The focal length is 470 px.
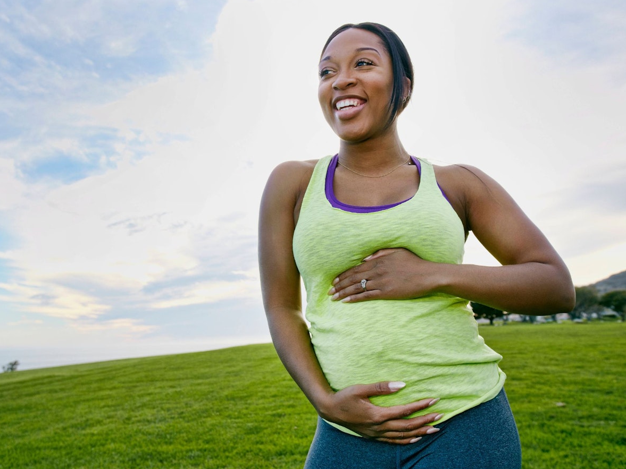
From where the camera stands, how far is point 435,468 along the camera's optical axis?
1.44 m

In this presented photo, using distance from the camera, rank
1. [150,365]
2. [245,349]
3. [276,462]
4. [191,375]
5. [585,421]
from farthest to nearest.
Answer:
[245,349], [150,365], [191,375], [585,421], [276,462]

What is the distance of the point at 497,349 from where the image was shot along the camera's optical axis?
57.3 feet

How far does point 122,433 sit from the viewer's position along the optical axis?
26.3 ft

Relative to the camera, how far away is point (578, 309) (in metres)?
64.1

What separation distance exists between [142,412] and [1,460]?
2.76 metres

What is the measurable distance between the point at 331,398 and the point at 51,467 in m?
6.91

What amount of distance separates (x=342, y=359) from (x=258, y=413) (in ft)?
25.5

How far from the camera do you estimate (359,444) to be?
1.53 m

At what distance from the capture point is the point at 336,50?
75.7 inches

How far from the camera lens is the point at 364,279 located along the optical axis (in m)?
1.62

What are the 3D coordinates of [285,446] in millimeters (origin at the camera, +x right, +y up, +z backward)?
(-392, -2996, -6620)

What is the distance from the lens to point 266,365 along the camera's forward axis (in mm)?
15557

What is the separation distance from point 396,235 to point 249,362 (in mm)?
15851

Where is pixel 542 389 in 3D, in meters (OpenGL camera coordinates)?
(4.84, -3.27, -10.12)

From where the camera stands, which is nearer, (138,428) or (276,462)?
(276,462)

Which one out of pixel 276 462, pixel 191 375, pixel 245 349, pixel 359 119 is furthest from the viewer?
pixel 245 349

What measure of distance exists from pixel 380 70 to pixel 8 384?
64.1ft

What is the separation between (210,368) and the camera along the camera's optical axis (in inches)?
626

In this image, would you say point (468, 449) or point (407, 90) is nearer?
point (468, 449)

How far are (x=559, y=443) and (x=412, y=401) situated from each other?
20.8ft

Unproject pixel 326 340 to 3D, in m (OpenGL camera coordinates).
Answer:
(0.05, -0.37, -1.67)
